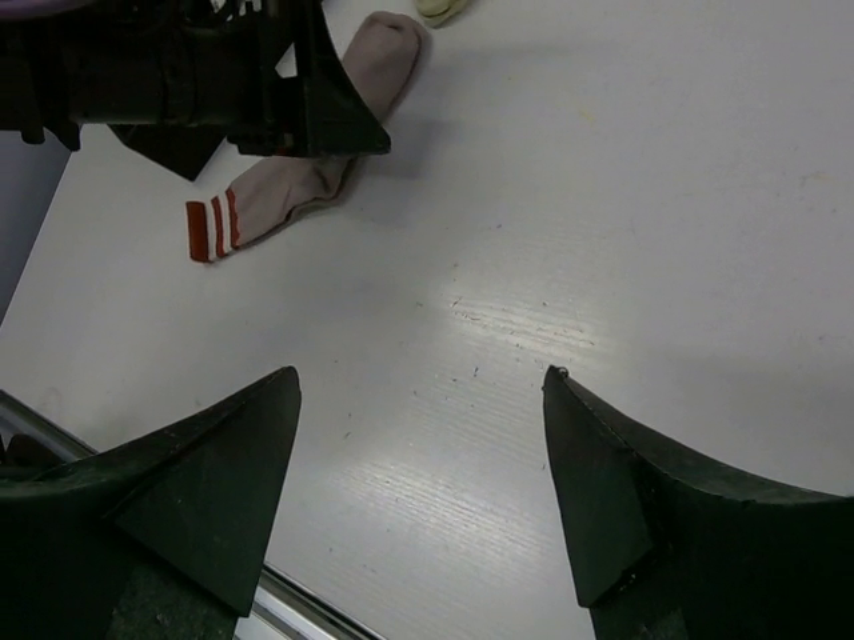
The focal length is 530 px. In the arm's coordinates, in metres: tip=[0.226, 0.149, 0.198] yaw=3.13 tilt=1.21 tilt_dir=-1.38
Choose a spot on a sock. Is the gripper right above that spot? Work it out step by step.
Sock: pixel (268, 196)
Spot straight below the gripper: (580, 429)
Offset right in the image ≈ -0.256 m
Offset up in the image ≈ 0.210 m
Image right, in the arm's axes = (cos(yaw), sin(yaw)) = (cos(3.13), sin(3.13)) = (-1.000, 0.012)
Image up, in the arm's axes = (-sin(yaw), cos(yaw)) = (-0.012, -1.000)
Move = offset right × image right + offset up × image up = -0.256 × (-1.000, 0.012) + 0.210 × (-0.012, -1.000) = (0.253, -0.213) m
New position = tip + move = (0.226, 0.149) + (0.253, -0.213) = (0.479, -0.064) m
Length of the move = √(0.253² + (-0.213)²) = 0.331 m
Lined up (within 0.02 m)? 0.331 ≥ 0.02, so no
